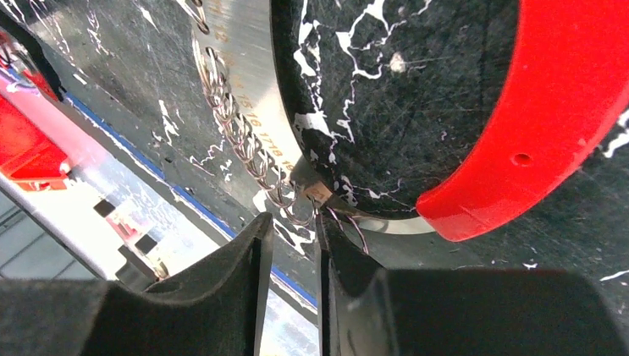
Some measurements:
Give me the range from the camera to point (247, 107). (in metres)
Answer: 0.130 metres
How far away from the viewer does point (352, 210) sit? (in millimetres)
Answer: 136 millimetres
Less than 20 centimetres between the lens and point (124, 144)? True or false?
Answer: False
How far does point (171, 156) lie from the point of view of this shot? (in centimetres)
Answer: 23.3 centimetres
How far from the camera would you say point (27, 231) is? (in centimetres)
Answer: 194.8 centimetres
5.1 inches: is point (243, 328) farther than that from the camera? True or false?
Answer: False
